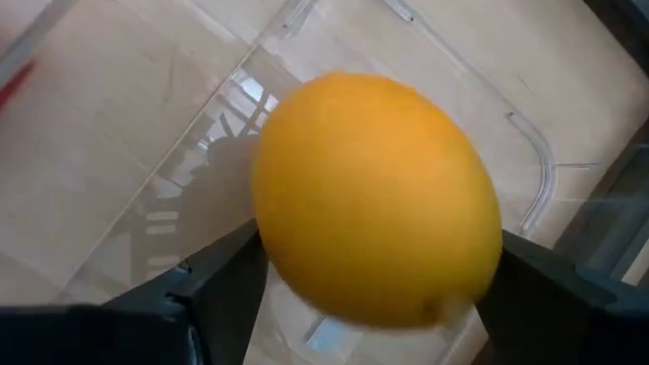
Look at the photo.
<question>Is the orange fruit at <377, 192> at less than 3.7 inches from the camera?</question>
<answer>Yes</answer>
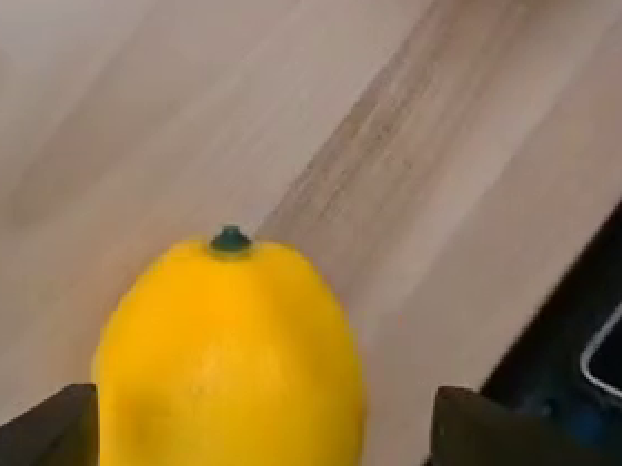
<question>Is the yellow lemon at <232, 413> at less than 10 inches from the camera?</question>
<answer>Yes</answer>
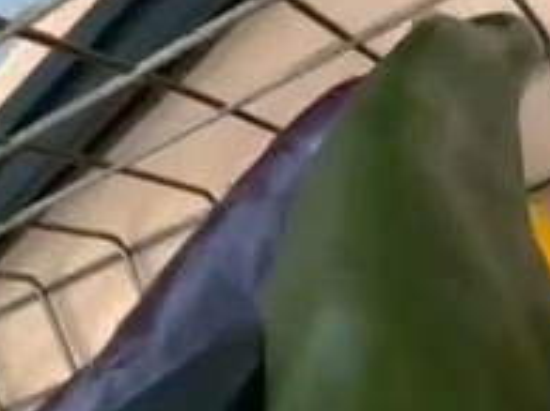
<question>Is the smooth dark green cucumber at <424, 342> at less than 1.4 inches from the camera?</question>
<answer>No</answer>
